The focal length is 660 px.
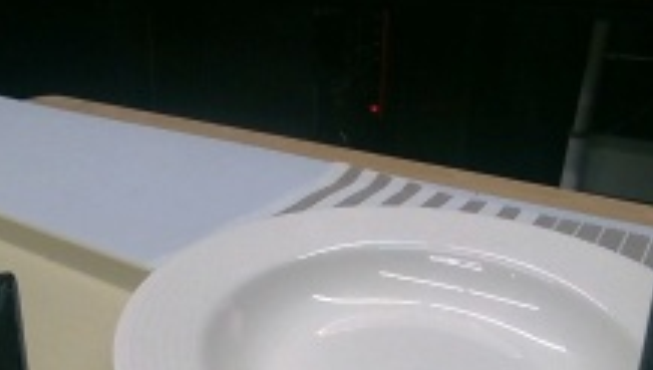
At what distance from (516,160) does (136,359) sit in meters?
1.748

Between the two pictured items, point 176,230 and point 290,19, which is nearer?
point 176,230

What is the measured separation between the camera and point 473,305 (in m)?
0.288

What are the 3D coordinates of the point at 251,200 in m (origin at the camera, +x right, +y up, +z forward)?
(-0.050, -0.010, 0.432)

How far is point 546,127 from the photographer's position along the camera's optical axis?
70.28 inches

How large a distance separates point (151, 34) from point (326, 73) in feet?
1.596

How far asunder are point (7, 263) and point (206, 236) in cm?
11.0

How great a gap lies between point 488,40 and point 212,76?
74.3 cm

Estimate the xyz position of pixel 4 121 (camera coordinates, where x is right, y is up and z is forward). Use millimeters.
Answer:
(-316, 62, 625)

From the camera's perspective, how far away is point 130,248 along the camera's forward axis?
1.176 feet

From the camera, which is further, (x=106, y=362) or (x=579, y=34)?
(x=579, y=34)

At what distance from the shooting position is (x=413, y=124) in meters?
2.022

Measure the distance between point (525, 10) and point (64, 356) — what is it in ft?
3.485

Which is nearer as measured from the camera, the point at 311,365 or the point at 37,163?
the point at 311,365

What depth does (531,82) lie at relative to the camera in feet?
5.856

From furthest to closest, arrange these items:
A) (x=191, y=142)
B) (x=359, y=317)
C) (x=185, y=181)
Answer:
(x=191, y=142), (x=185, y=181), (x=359, y=317)

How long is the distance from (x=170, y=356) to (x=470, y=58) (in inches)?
67.28

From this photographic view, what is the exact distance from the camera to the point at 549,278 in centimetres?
28.4

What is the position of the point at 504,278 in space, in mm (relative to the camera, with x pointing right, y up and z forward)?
(77, -41, 291)

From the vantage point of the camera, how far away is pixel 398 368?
9.89 inches

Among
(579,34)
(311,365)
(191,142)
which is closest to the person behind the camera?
(311,365)

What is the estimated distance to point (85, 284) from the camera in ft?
1.031

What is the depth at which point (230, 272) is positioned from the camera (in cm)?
27.2
